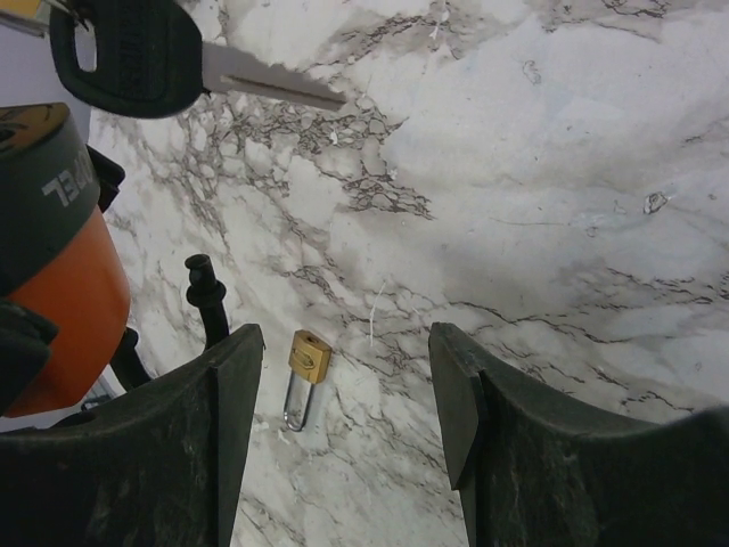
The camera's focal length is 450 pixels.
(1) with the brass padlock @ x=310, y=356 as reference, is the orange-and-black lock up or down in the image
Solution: up
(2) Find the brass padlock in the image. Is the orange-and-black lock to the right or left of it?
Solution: left
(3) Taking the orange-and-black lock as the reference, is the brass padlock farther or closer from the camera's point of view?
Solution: farther
